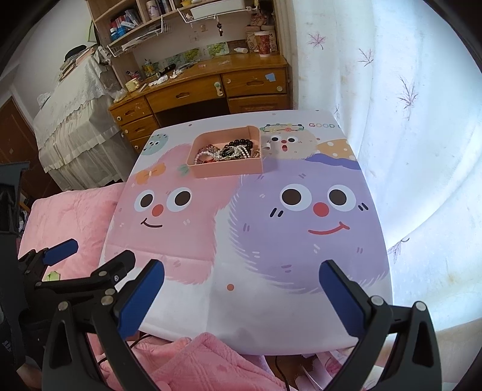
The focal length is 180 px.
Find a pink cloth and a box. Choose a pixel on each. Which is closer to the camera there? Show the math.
Pink cloth: at (214, 364), depth: about 16.5 cm
Box: at (220, 137), depth: about 48.2 cm
Depths: 16.5 < 48.2
Closer: pink cloth
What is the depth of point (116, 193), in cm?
67.9
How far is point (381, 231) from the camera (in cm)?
29.3
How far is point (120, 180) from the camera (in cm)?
140.6
